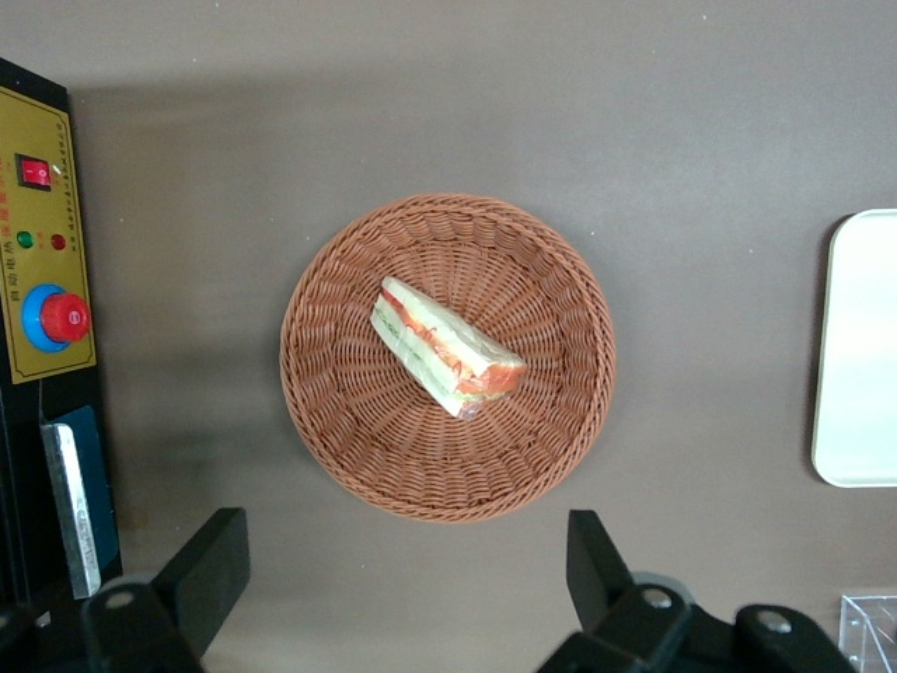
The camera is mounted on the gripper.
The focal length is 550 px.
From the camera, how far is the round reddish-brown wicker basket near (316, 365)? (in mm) 507 mm
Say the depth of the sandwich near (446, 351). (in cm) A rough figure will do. 42 cm
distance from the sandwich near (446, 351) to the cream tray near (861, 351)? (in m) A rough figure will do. 0.40 m
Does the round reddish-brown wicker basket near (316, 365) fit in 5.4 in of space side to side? No
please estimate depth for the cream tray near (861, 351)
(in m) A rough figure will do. 0.51 m
